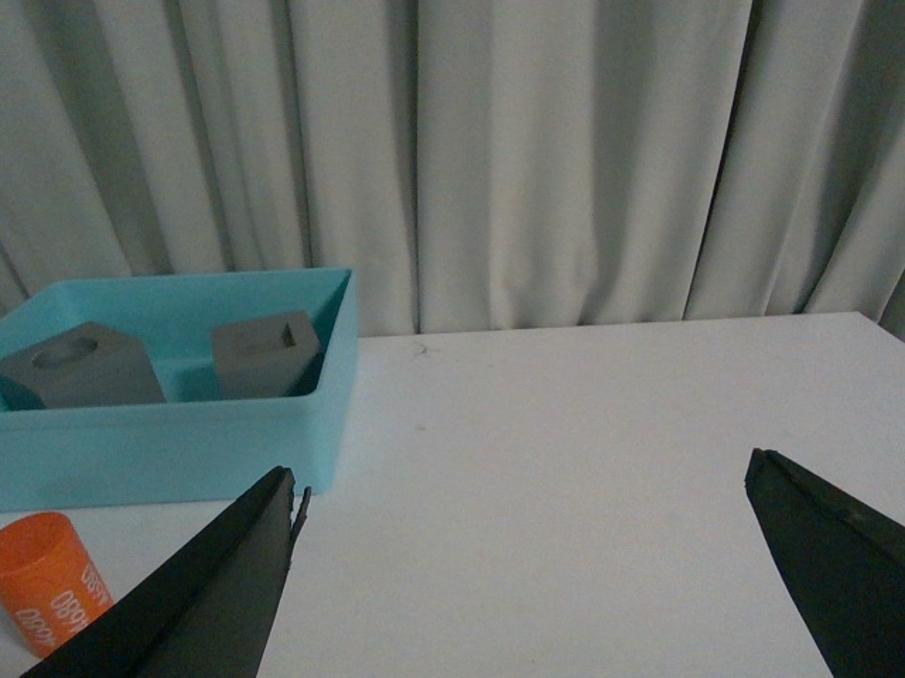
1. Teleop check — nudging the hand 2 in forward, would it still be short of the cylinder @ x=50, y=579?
Yes
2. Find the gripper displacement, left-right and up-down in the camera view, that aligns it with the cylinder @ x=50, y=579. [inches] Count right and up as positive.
[-9.3, -8.0]
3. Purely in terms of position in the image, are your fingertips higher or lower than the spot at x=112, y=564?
Higher
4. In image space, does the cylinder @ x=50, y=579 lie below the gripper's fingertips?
Yes
